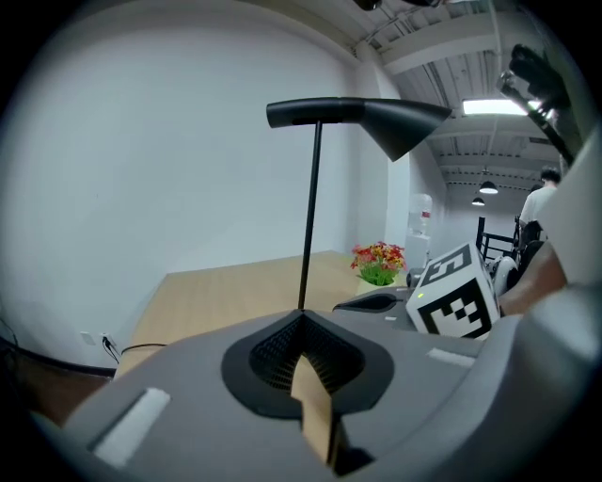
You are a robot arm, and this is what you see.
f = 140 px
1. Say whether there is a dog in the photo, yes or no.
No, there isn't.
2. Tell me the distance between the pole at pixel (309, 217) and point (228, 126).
26.4 inches
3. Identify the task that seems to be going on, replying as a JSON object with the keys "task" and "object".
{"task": "possibly reaching for or handling a lamp", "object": "black lamp"}
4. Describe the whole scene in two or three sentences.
A fisheye view shows a black lamp with a thin stem in front of a light wooden table and a plain white wall. Red and yellow flowers and a white cube with black square markers are to the right, with a grey surface in the foreground. Farther back on the right, a person in a white top is in a room with hanging lamps.
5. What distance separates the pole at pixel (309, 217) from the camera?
8.4 inches
